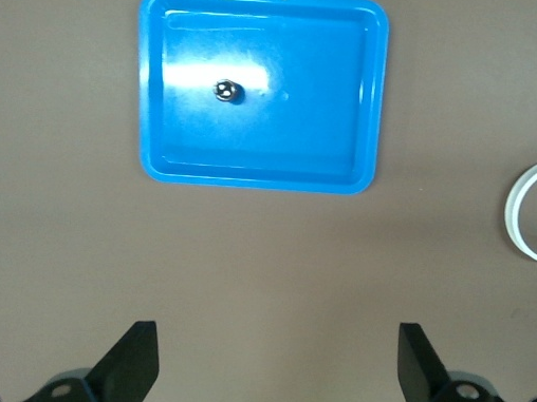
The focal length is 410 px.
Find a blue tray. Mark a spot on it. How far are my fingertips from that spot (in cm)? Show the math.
Where the fingertips would meet: at (277, 346), depth ≈ 16.4 cm
Blue tray: at (294, 126), depth ≈ 59.4 cm
Forward = object depth - fingertip depth = 59.4 - 16.4 = 43.0 cm
Right of the fingertips ≈ -0.3 cm
Down from the fingertips ≈ -15.7 cm
Distance = √(forward² + right² + down²) = √(43.0² + (-0.3)² + (-15.7)²) = 45.8 cm
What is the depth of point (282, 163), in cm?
60.5
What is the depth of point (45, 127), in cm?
59.5
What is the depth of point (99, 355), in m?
0.668
